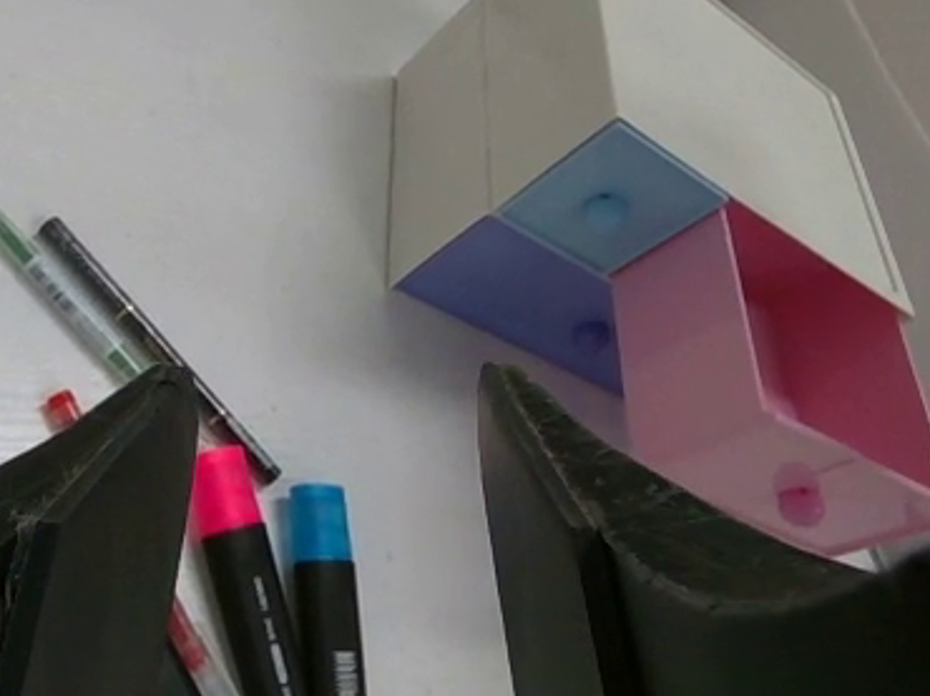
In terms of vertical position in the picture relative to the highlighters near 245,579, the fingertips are further up.
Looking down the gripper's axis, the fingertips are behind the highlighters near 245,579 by 61 mm.
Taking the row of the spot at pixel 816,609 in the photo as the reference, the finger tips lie above it.
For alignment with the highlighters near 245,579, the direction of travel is left.
